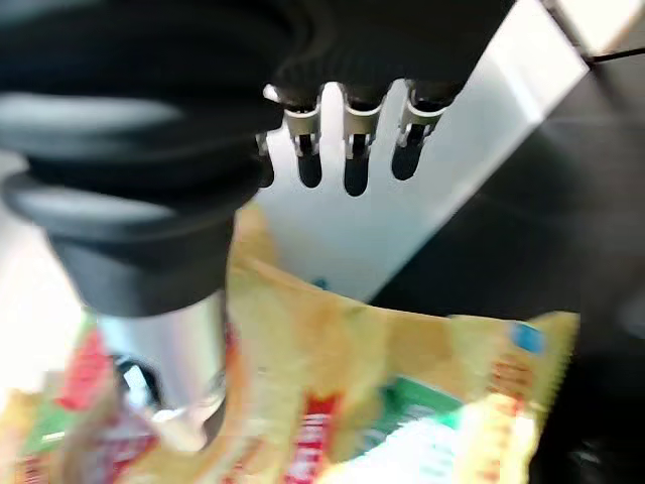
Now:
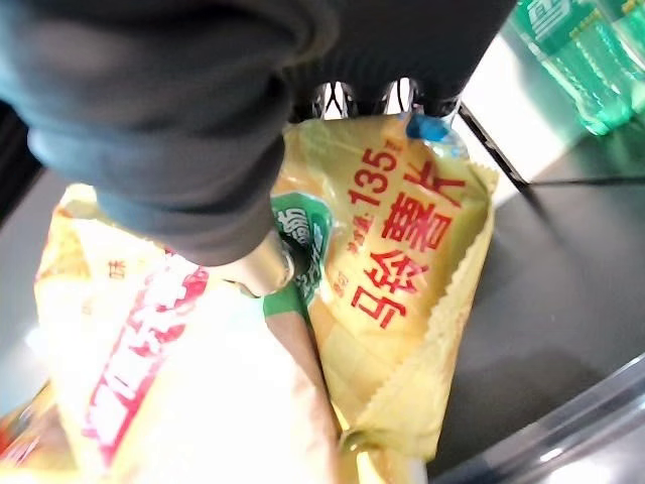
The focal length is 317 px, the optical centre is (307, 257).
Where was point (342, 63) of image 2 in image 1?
on the gripper
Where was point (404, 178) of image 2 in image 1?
moved
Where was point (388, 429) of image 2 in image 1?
out of view
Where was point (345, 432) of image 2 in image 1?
out of view
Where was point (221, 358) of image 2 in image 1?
out of view
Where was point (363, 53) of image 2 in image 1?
on the gripper
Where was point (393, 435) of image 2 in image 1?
out of view
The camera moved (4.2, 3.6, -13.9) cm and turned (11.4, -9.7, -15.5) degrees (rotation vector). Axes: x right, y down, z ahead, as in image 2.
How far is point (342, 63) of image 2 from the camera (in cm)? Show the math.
Match in image 1: it moves with the camera, so can't triangulate
Estimated depth ≈ 7.1 cm
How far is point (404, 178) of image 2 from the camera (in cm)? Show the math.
Match in image 1: it moved, so can't triangulate
Estimated depth ≈ 9.5 cm
